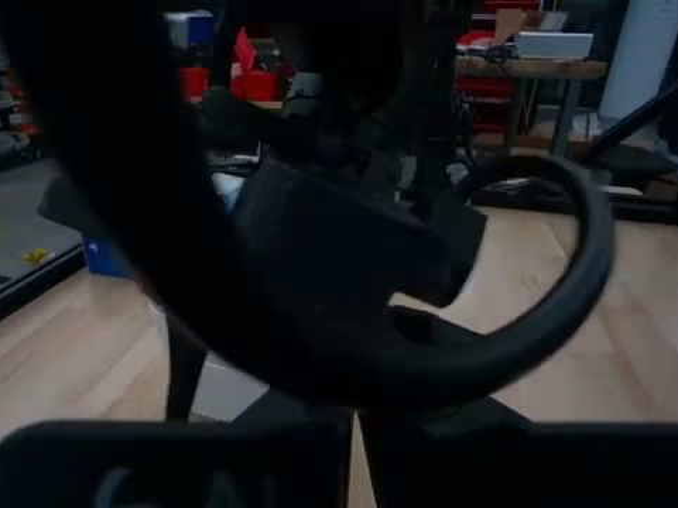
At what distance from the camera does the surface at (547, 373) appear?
37 cm
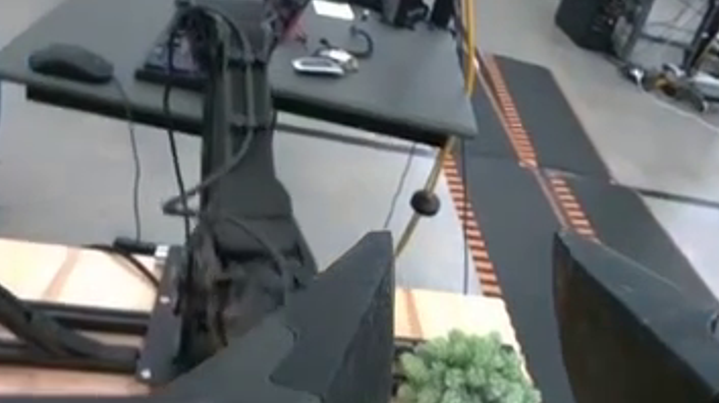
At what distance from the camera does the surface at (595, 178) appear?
340 cm
